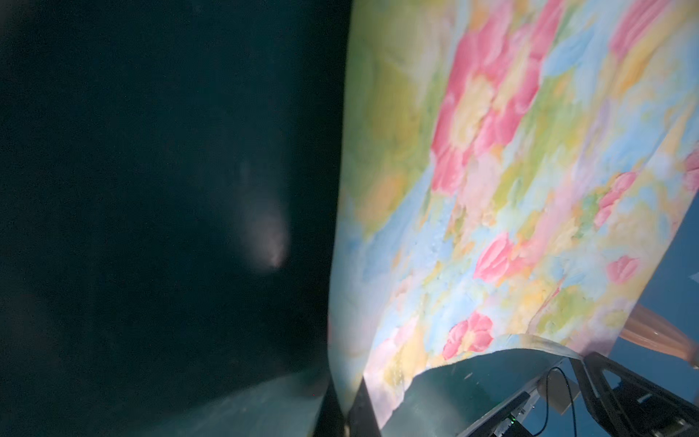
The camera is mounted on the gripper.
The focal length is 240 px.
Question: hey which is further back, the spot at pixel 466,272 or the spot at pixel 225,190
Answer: spot at pixel 466,272

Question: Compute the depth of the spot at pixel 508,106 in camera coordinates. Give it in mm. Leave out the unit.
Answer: 78

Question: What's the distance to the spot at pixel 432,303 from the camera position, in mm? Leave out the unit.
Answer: 112

